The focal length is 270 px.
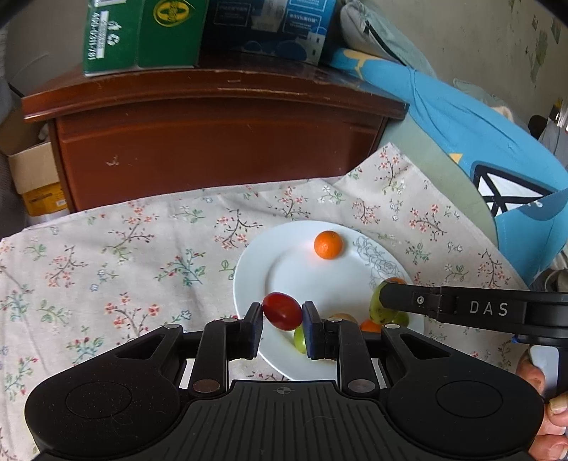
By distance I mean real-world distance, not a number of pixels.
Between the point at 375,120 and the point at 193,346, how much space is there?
388mm

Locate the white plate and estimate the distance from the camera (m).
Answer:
[256,279], 0.251 m

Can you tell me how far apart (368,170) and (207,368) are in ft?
1.23

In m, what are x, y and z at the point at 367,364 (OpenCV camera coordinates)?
(0.025, 0.036, 0.073)

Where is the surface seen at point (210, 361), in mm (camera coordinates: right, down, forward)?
(-23, 35, 73)

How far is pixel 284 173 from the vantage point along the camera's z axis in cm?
36.5

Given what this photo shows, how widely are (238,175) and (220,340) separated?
27.8 cm

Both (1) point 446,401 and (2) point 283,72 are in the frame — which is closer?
(1) point 446,401

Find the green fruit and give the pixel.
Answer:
(378,307)

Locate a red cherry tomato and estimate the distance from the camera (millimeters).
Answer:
[282, 315], 146 millimeters

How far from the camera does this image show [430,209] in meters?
0.33

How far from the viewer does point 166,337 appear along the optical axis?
3.44 inches

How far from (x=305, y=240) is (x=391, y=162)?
7.05 inches

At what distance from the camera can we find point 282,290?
0.842 ft

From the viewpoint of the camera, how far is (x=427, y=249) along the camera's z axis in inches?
13.59

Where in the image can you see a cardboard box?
(32,177)

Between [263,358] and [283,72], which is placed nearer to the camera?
[263,358]

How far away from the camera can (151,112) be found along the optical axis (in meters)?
0.22

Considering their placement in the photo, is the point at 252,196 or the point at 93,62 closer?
the point at 93,62

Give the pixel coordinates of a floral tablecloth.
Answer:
(124, 255)

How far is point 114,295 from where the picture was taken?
21.2cm

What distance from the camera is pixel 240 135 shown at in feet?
0.95

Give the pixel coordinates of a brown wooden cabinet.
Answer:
[212, 141]
